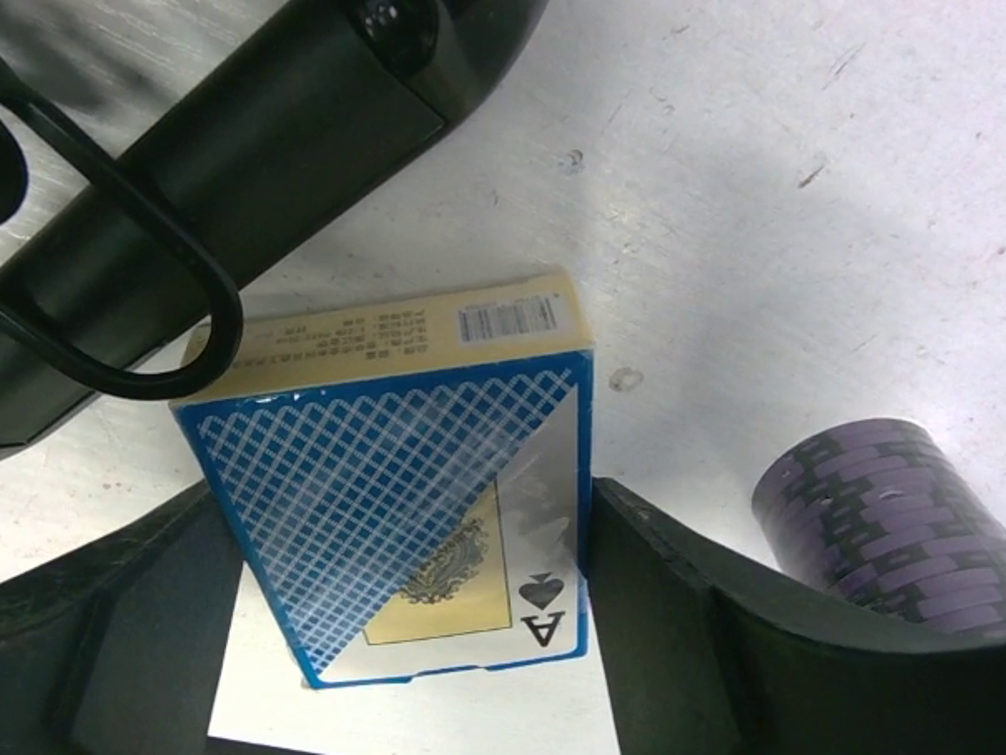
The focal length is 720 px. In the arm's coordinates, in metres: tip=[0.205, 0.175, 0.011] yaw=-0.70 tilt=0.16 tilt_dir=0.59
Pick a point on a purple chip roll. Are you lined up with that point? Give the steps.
Purple chip roll: at (885, 532)
Going straight down, the gripper lands at: (412, 486)
Offset right in the image ≈ 0.086 m
Offset up in the image ≈ 0.007 m, after correcting for the viewing angle (in raw pixels, the point is below the landing spot)
Image right, in the arm's axes = (cos(yaw), sin(yaw)) = (cos(-0.70), sin(-0.70)) = (0.765, -0.644)
Image up, in the arm's axes = (-sin(yaw), cos(yaw)) = (0.644, 0.765)
Move = offset right × image right + offset up × image up = 0.086 × (0.765, -0.644) + 0.007 × (0.644, 0.765) = (0.070, -0.050) m
New position = tip + move = (0.205, 0.175) + (0.070, -0.050) = (0.275, 0.125) m
Length of the move = √(0.070² + (-0.050)²) = 0.086 m
Lined up (within 0.02 m)? 0.086 ≥ 0.02, so no
